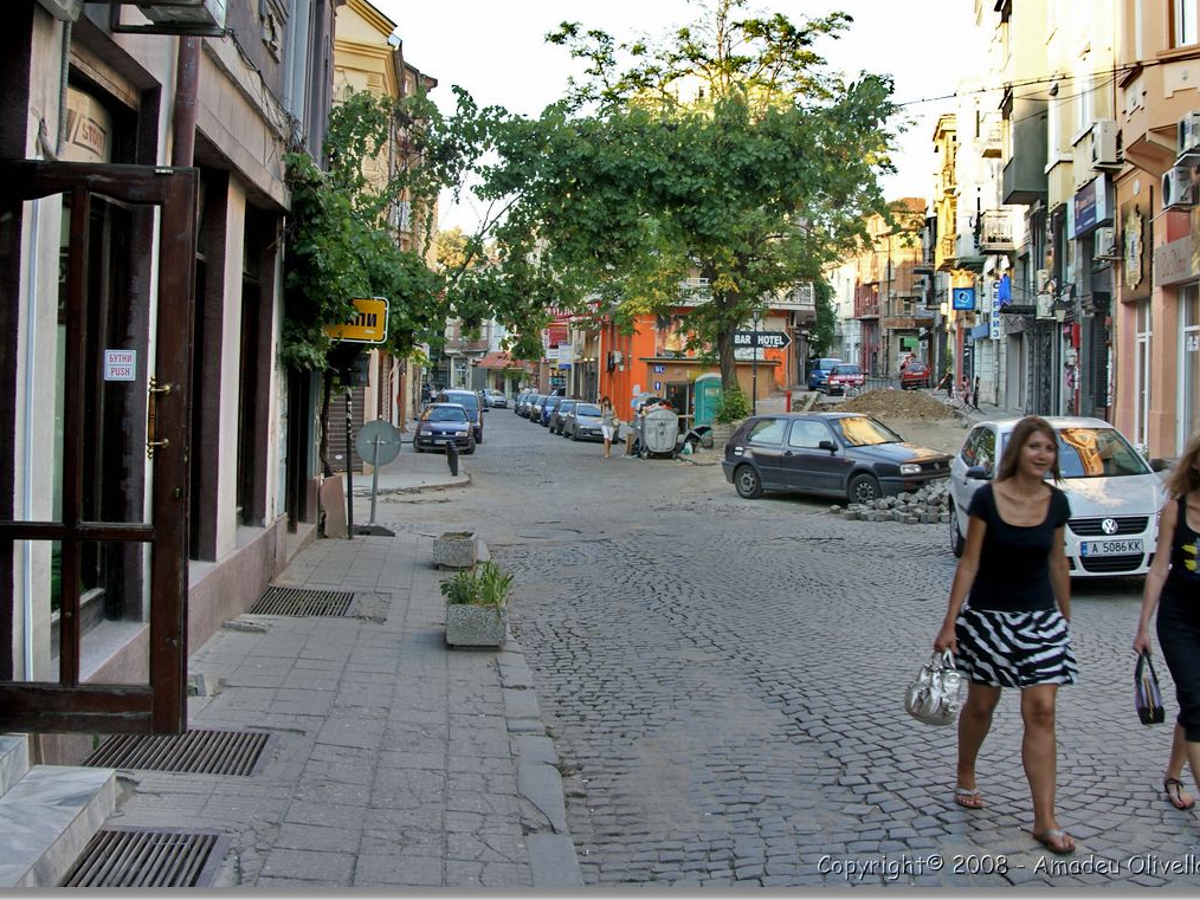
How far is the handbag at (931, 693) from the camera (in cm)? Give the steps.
Edges: (936, 651), (936, 726)
True span ≈ 30.5 cm
Apparent span = 726 - 651 = 75 px
Focal length ≈ 1330 px
Depth = focal length · true span / apparent span = 1330 · 30.5 / 75 = 540.9 cm
